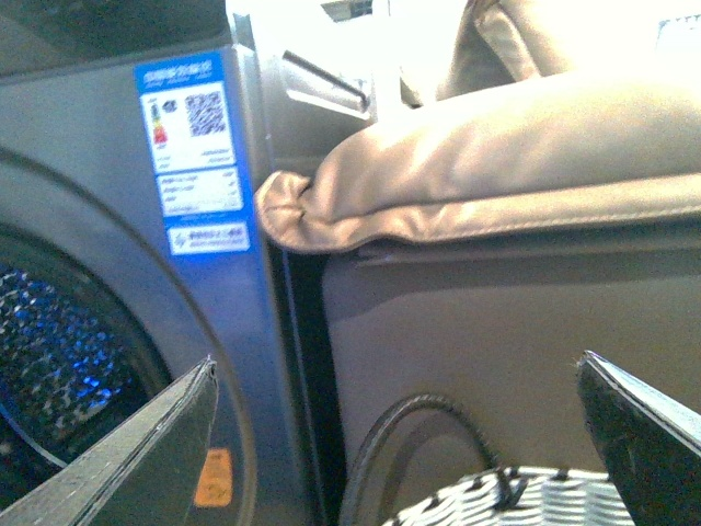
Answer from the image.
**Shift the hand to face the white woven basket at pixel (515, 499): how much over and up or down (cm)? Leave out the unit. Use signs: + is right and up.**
+11.3, -23.9

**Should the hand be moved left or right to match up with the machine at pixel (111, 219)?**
left

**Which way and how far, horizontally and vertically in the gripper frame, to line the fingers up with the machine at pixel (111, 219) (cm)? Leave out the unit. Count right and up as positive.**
-19.1, -6.2

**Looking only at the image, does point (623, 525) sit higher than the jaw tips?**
no

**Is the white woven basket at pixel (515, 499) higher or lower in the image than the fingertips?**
lower

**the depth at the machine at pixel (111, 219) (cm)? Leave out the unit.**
32.8

